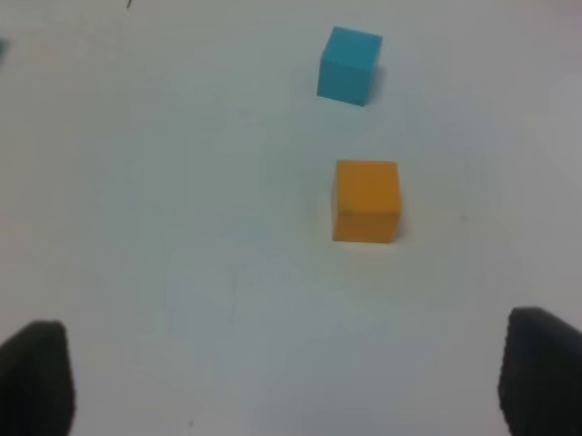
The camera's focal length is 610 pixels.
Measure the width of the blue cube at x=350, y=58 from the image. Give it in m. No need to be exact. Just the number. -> 0.04
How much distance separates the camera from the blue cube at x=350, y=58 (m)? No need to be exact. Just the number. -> 0.47
